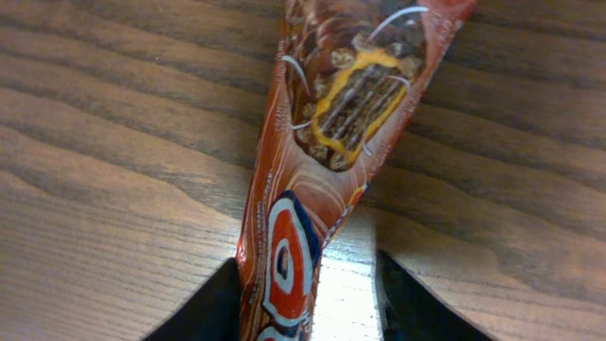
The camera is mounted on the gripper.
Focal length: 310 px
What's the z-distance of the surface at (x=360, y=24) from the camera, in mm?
65mm
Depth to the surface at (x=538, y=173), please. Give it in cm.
9.0cm
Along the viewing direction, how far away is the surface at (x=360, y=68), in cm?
6.6cm
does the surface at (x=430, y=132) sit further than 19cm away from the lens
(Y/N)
N
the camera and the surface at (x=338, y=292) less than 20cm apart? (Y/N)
Y
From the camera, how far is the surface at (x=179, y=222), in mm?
111mm
